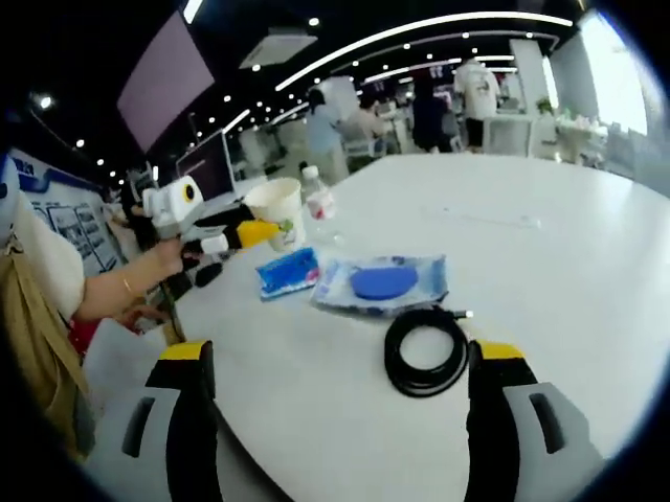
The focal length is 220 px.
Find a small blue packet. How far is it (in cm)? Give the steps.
Position in the image: (288, 272)
Opposite edges: (259, 281), (319, 264)
Span in the image = √((319 − 259)² + (281 − 264)²) = 62 px
True span ≈ 12.6 cm
Distance = focal length × true span / span in the image = 220 × 12.6 / 62 = 44.7 cm
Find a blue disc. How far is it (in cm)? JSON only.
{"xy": [382, 282], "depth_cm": 33.5}
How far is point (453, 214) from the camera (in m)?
0.459
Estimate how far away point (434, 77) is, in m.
2.088
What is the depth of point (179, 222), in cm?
22.4
